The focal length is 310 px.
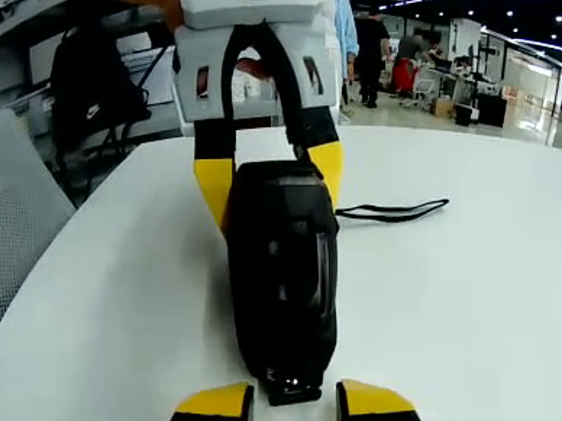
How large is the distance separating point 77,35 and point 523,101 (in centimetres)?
587.8

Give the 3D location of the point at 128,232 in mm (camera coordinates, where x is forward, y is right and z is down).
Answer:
(255, -140, 17)

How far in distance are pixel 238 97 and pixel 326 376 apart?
105.5 centimetres

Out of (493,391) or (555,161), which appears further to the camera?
(555,161)

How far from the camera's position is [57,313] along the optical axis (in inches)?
6.61

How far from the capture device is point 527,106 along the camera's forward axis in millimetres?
3781

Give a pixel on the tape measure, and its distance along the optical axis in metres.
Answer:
[281, 264], 0.116 metres

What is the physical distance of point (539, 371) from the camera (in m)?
0.112

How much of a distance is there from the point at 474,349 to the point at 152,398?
0.178 meters

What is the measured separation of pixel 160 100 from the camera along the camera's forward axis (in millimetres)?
1100

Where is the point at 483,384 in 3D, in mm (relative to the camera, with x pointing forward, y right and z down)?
(116, 107, 90)

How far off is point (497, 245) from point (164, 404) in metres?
0.276

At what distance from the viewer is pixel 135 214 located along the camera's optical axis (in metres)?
0.282

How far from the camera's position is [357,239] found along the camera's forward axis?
235 millimetres

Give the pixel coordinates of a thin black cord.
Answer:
(394,211)

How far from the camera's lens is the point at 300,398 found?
0.391 feet

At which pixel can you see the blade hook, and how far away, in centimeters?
(290, 388), 12.0 centimeters

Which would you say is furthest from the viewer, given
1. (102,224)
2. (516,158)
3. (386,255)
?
(516,158)

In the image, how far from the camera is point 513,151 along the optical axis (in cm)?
47.5

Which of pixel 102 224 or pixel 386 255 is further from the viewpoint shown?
pixel 102 224
